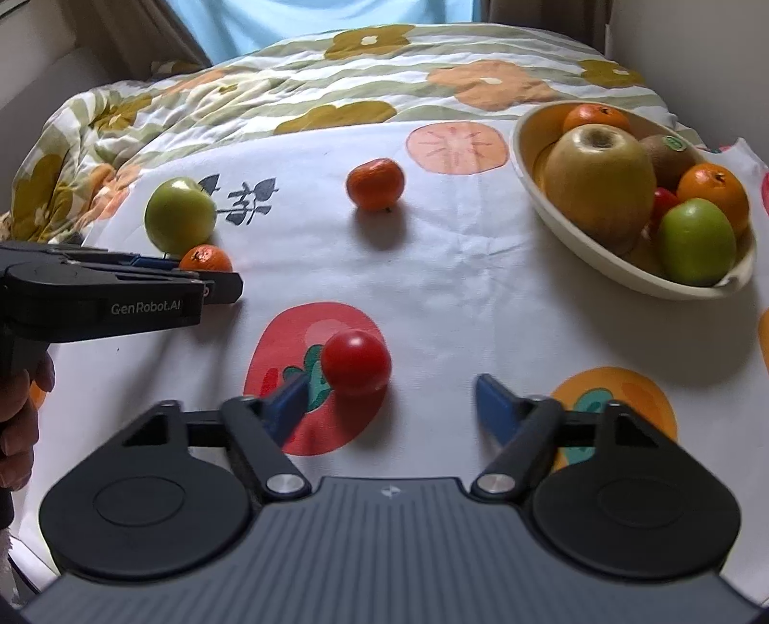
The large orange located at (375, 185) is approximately 3.7 cm in width.
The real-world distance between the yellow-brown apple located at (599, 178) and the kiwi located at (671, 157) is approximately 11.0 cm.
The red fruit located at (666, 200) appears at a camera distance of 17.2 cm.
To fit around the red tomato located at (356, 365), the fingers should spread 3.1 cm.
